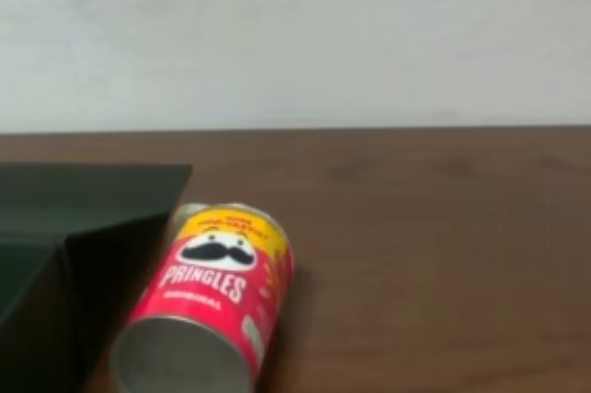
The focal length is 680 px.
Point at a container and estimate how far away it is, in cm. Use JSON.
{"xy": [192, 342], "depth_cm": 29.3}
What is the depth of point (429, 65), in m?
0.56
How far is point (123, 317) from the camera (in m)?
0.40
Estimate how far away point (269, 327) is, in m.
0.32
